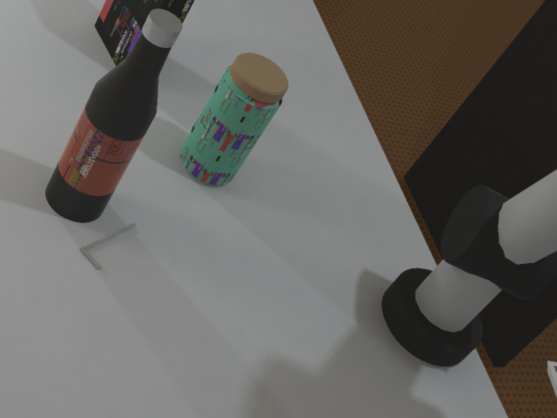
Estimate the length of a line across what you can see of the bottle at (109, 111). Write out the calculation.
Physical size ≈ 5.8 cm
Edge pixels: (88, 100), (147, 130)
Size in pixels = √((147 − 88)² + (130 − 100)²) = 66 px
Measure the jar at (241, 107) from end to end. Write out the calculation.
Physical size ≈ 15.1 cm
Edge pixels: (199, 180), (269, 59)
Size in pixels = √((269 − 199)² + (180 − 59)²) = 140 px
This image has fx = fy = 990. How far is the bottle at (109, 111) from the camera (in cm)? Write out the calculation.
Depth = focal length × physical size ÷ size in pixels = 990 × 5.8 ÷ 66 = 87.0 cm
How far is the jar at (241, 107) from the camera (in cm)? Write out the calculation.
Depth = focal length × physical size ÷ size in pixels = 990 × 15.1 ÷ 140 = 106.8 cm
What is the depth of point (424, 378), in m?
1.045
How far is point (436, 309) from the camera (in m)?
1.046
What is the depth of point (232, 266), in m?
1.021
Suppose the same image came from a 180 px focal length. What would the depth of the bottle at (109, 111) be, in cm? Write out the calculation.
Depth = focal length × physical size ÷ size in pixels = 180 × 5.8 ÷ 66 = 15.8 cm
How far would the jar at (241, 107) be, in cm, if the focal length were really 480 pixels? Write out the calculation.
Depth = focal length × physical size ÷ size in pixels = 480 × 15.1 ÷ 140 = 51.8 cm
